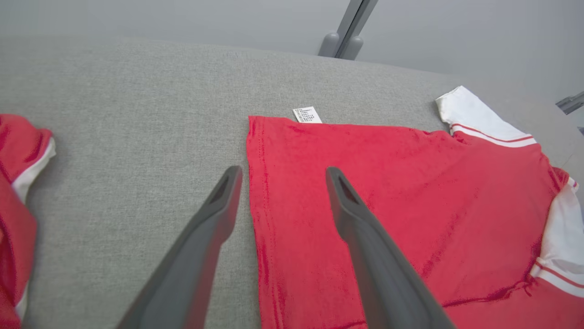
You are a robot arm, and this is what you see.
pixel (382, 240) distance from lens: 7.1 centimetres.
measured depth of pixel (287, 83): 27.9 centimetres.
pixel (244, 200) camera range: 18.9 centimetres.
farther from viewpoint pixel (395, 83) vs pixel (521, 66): Pixel (521, 66).
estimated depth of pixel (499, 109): 35.7 centimetres.
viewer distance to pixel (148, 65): 25.4 centimetres.
